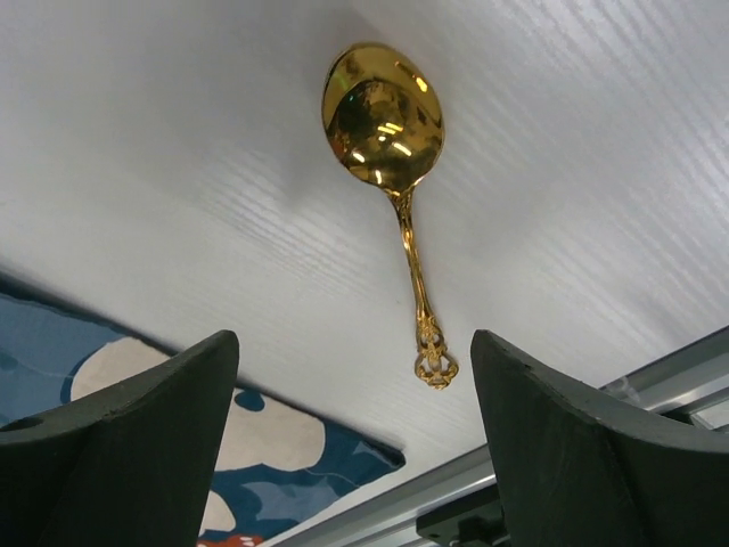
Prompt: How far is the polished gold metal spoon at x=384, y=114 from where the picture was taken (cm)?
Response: 11.9 centimetres.

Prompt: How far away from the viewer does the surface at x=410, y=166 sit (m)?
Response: 0.137 metres.

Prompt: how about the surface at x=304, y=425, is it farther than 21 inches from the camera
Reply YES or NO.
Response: NO.

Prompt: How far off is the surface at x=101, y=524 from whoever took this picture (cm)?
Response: 7.1 centimetres.

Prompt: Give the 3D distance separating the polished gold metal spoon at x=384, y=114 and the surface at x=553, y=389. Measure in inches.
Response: 3.1 inches.

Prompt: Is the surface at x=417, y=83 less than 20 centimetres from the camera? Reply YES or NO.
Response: YES.

